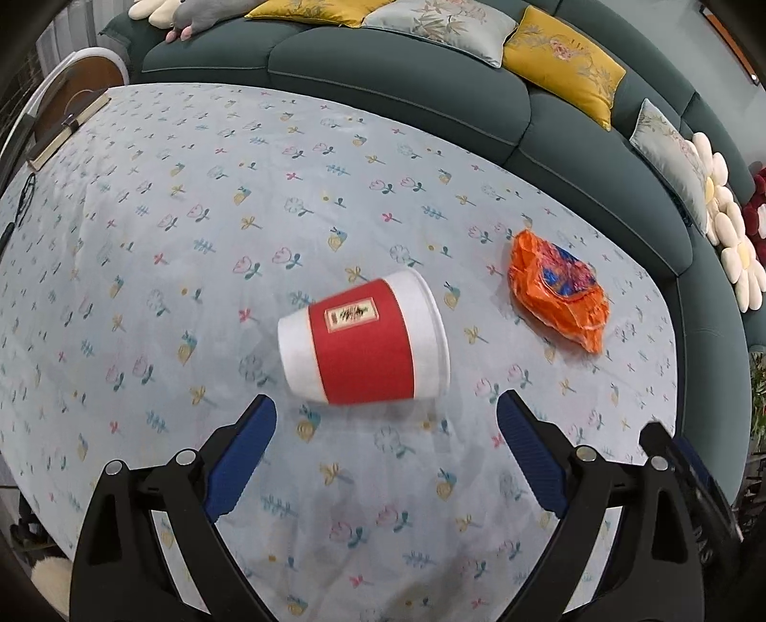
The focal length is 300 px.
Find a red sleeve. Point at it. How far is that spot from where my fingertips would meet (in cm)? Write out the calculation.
Where the fingertips would meet: at (383, 388), depth ≈ 13.1 cm
Red sleeve: at (363, 345), depth ≈ 14.8 cm
Ahead = object depth - fingertip depth = 14.8 - 13.1 = 1.7 cm
Right of the fingertips ≈ -1.0 cm
Down from the fingertips ≈ -1.7 cm
Total distance = √(ahead² + right² + down²) = √(1.7² + (-1.0)² + (-1.7)²) = 2.6 cm
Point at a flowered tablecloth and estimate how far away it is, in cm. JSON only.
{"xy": [190, 238], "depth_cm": 19.3}
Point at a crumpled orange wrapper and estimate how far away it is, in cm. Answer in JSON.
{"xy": [557, 292], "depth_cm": 22.4}
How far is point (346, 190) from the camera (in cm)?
23.8
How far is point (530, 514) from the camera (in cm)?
16.0
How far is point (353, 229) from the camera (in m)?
0.22
